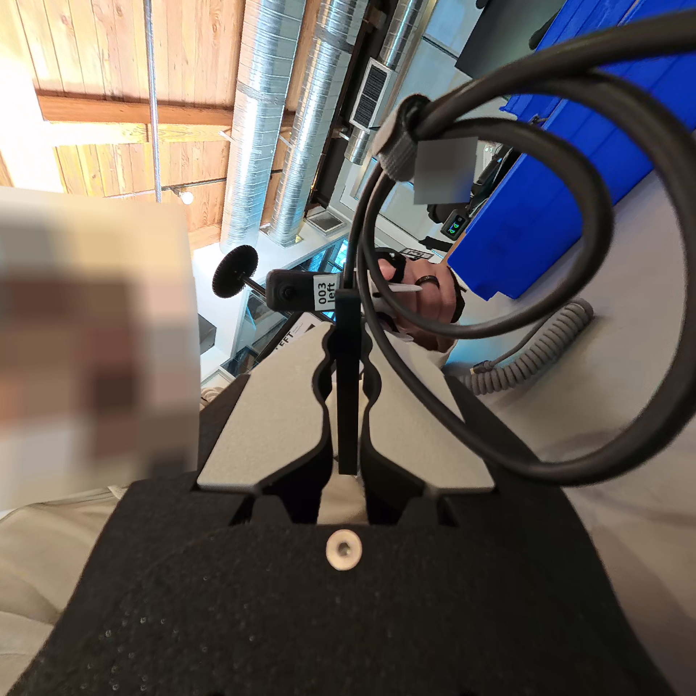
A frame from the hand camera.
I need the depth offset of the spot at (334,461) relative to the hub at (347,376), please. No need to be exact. About 29 cm
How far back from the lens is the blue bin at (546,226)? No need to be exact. About 32 cm
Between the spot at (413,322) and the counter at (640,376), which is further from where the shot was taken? The counter at (640,376)
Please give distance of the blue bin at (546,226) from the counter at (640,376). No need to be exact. About 24 cm
